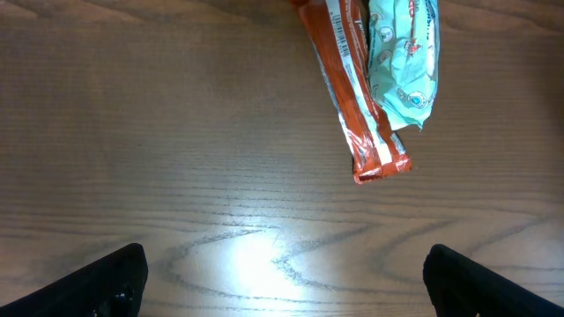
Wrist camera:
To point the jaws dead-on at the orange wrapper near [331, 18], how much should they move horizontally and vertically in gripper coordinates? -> You'd move 3.6 centimetres right and 7.3 centimetres up.
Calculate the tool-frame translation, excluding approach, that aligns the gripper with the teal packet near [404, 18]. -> Shift 8.7 centimetres right and 7.3 centimetres up.
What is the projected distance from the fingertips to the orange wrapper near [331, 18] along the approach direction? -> Something like 16.8 centimetres.
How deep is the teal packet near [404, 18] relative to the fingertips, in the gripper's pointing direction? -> 15.7 centimetres ahead.
